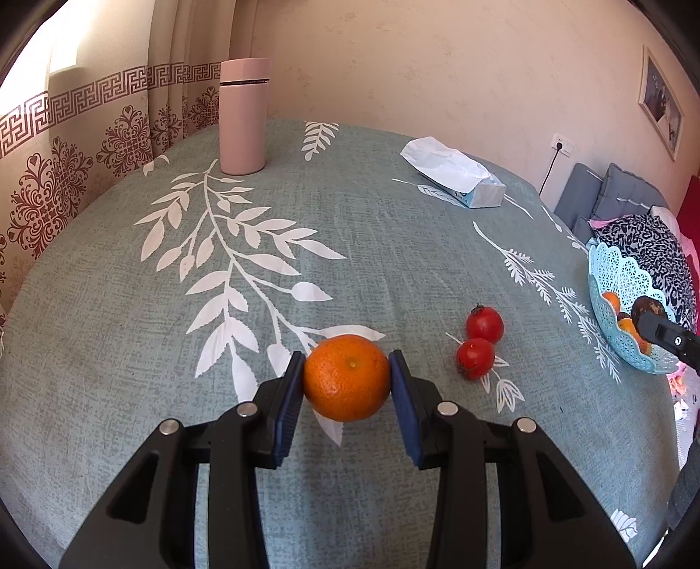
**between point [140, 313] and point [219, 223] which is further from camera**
point [219, 223]

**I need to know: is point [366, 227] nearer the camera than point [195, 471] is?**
no

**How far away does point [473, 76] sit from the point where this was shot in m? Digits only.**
0.777

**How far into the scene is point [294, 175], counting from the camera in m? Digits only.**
0.324

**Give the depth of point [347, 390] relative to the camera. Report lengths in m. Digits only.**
0.101

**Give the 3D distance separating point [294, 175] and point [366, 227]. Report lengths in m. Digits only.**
0.136

